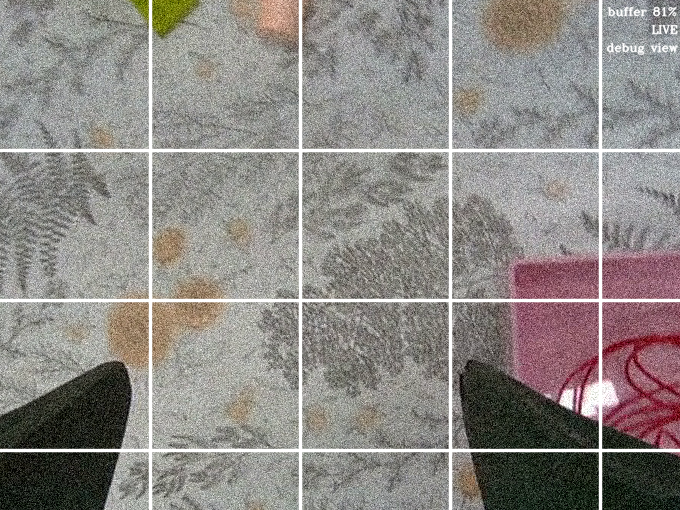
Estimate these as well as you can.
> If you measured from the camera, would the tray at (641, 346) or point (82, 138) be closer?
The tray at (641, 346)
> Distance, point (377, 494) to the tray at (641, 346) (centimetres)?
About 15.9 cm
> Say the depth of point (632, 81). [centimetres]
About 32.0 cm
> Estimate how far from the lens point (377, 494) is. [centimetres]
About 33.0 cm
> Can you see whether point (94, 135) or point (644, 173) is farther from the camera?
Point (94, 135)
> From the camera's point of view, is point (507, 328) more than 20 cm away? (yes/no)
Yes
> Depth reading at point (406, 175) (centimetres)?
About 33.6 cm
